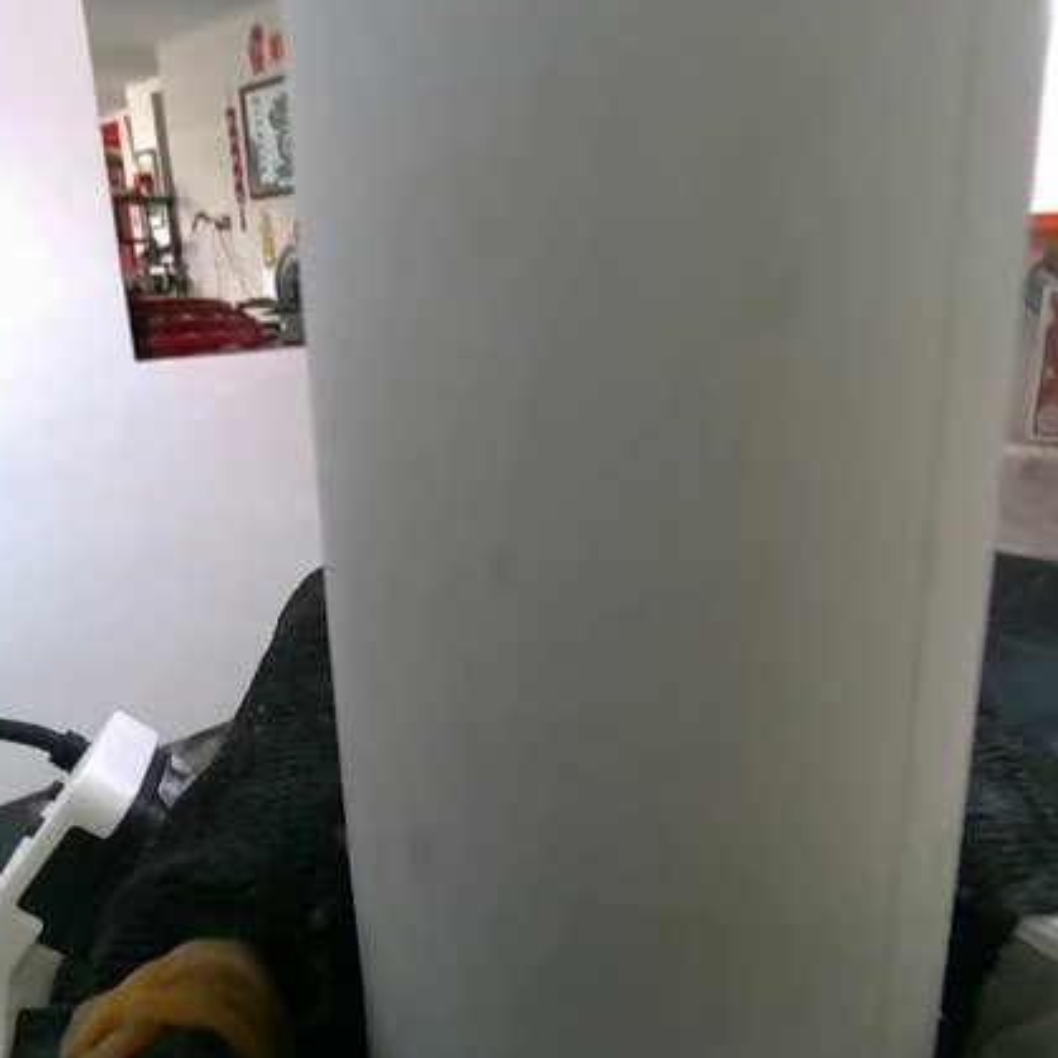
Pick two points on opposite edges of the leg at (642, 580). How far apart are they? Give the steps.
Actual size: about 4.1 cm
Opposite edges: (329, 580), (988, 580)
Size in pixels = 988 - 329 = 659 px
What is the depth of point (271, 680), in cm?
8.2
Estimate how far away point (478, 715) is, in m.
0.060
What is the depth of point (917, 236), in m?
0.052
